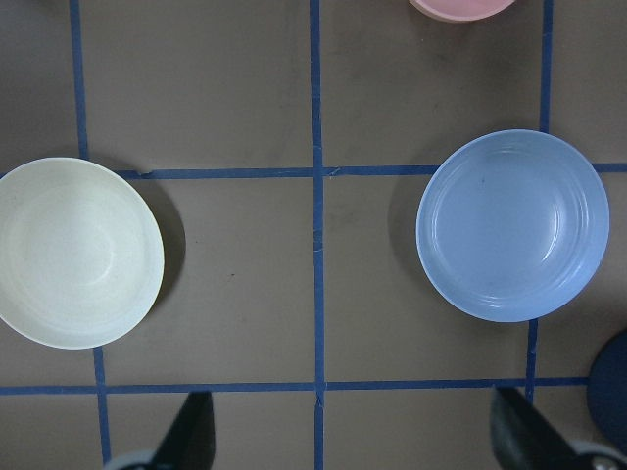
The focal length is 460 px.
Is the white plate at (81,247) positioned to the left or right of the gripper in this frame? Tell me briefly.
My answer: left.

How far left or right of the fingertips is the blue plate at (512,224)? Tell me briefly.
For the blue plate at (512,224): 19.9 centimetres right.

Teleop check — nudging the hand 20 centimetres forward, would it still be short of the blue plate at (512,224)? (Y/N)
Y

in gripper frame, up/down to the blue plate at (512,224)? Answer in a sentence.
Jog 3.2 centimetres up.

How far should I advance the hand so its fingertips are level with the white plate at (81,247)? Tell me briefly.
About 33.1 centimetres along the axis.

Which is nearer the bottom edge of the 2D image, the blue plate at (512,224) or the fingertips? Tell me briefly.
The fingertips are closer to the bottom edge than the blue plate at (512,224).

